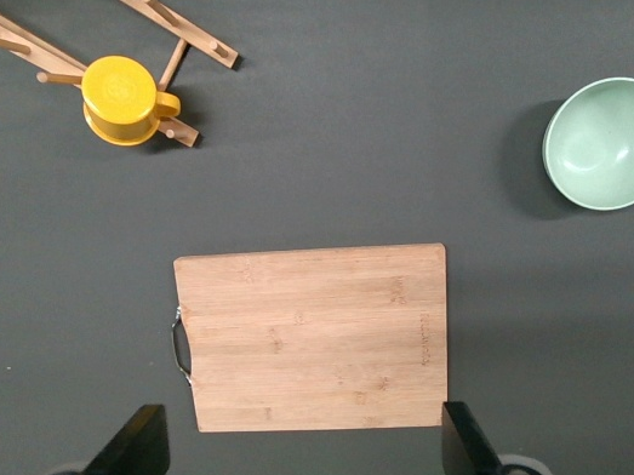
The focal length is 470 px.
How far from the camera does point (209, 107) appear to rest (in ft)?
1.844

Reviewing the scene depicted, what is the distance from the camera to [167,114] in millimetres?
520

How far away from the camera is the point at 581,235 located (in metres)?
0.548

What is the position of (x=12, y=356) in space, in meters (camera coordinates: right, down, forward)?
(-0.412, 0.162, 0.641)

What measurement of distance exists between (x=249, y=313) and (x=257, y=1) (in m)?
0.365

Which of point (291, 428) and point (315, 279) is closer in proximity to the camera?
point (315, 279)

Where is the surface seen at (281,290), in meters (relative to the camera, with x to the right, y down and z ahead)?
(-0.043, 0.066, 0.583)

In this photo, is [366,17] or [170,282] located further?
[170,282]

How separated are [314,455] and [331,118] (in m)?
0.442

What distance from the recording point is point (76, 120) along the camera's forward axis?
0.579 meters

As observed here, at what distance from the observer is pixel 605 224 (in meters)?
0.543

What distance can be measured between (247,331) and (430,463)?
305mm

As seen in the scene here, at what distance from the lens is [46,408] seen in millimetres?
651

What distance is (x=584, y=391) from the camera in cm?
58.0

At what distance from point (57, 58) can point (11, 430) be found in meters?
0.507

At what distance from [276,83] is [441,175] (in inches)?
8.64

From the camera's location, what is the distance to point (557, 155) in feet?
1.713

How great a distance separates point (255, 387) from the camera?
0.610 meters

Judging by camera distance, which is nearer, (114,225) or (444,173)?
(444,173)

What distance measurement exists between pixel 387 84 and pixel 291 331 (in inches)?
12.55

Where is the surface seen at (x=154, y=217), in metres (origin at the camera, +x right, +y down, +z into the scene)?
(-0.201, -0.024, 0.591)
